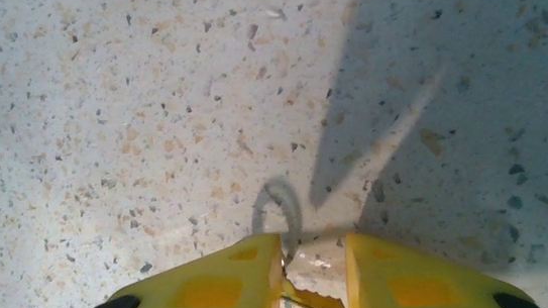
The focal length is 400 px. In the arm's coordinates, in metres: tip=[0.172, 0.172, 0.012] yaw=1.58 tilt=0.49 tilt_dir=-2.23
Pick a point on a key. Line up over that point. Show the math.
Key: pixel (316, 299)
Spot straight below the gripper: (319, 246)
Error right in the picture ≈ -0.001 m
Error up in the picture ≈ -0.016 m
Picture right, in the arm's axes = (cos(yaw), sin(yaw)) = (cos(1.58), sin(1.58)) = (-0.009, 1.000)
Picture up, in the arm's axes = (-sin(yaw), cos(yaw)) = (-1.000, -0.009)
Move = error right * picture right + error up * picture up = -0.001 * (-0.009, 1.000) + (-0.016) * (-1.000, -0.009) = (0.016, -0.001) m
New position = tip + move = (0.172, 0.172) + (0.016, -0.001) = (0.188, 0.171) m
Length of the move = sqrt(0.016^2 + (-0.001)^2) = 0.016 m
Lined up before moving (within 0.02 m)? 0.016 < 0.02, so yes
